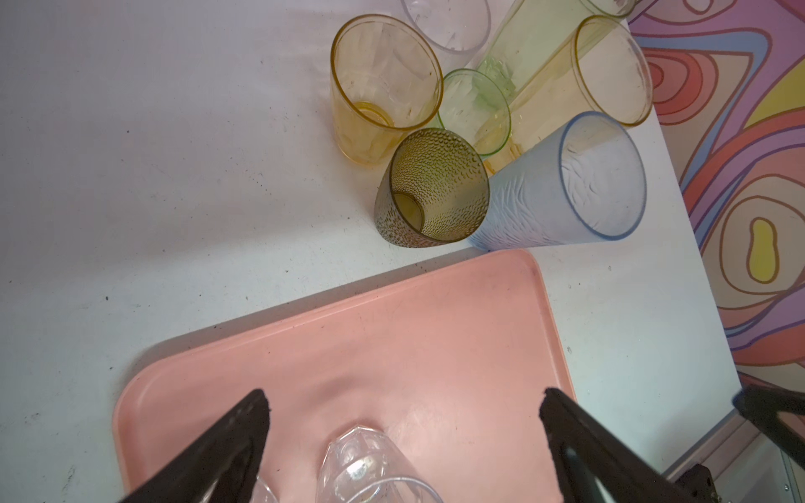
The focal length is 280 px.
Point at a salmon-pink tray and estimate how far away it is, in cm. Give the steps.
Position in the image: (432, 359)
Opposite edges: (136, 376), (569, 376)
Span in pixels = 569 - 136 = 433 px
True span: about 39.3 cm
Distance = focal length * true span / span in pixels = 280 * 39.3 / 433 = 25.4 cm
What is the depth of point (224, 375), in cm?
21.5
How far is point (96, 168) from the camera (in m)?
0.209
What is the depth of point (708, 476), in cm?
36.4
